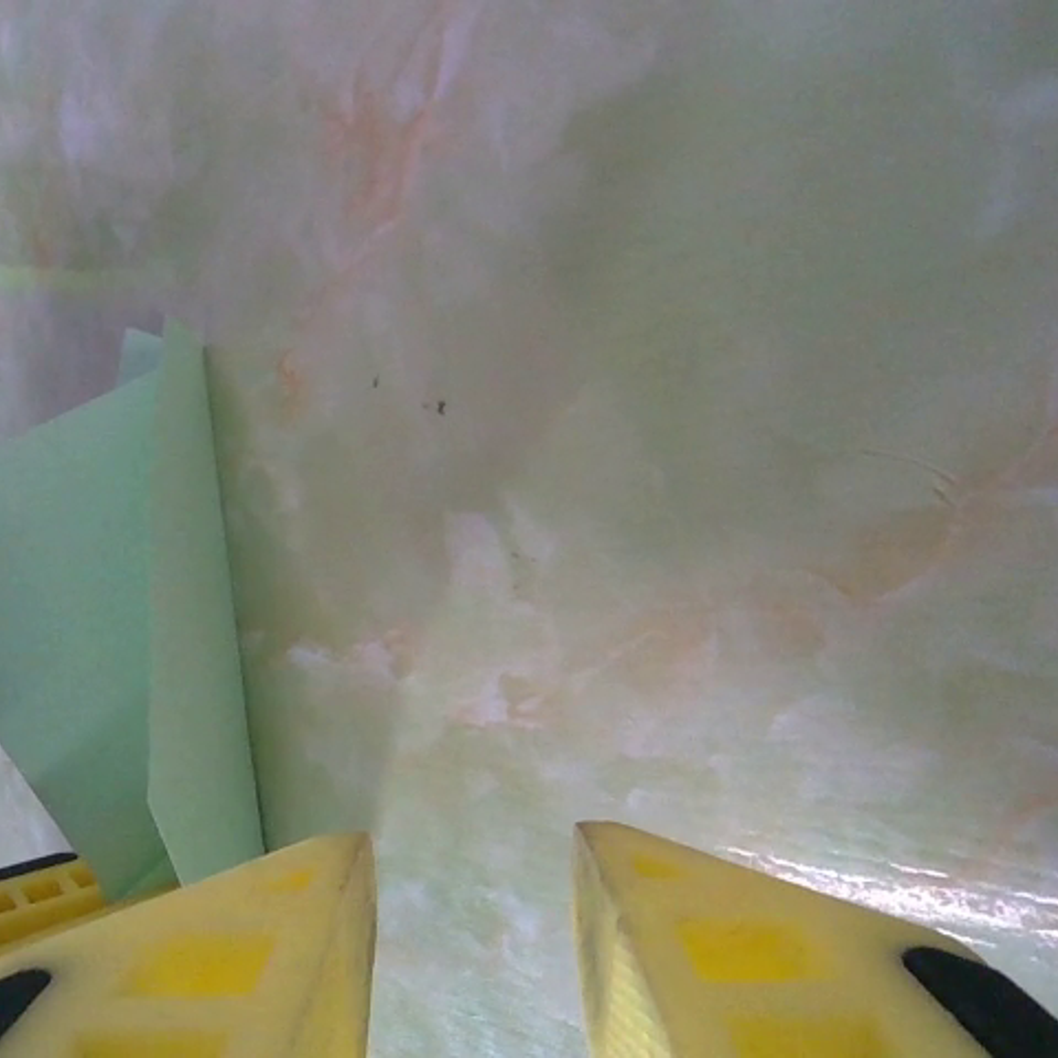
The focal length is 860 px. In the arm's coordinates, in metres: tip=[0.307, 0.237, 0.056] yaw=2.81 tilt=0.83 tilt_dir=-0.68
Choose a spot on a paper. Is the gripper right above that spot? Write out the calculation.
Paper: pixel (60, 571)
Spot straight below the gripper: (687, 742)
Error right in the image: about -0.131 m
Error up in the image: about 0.012 m
Image right, in the arm's axes = (cos(yaw), sin(yaw)) = (cos(2.81), sin(2.81)) = (-0.946, 0.326)
Image up, in the arm's axes = (-sin(yaw), cos(yaw)) = (-0.326, -0.946)
Move = error right * image right + error up * image up = -0.131 * (-0.946, 0.326) + 0.012 * (-0.326, -0.946) = (0.120, -0.054) m
New position = tip + move = (0.307, 0.237) + (0.120, -0.054) = (0.427, 0.183) m
Distance to move = sqrt(0.120^2 + (-0.054)^2) = 0.132 m
Lined up (within 0.02 m)? 0.132 >= 0.02, so no
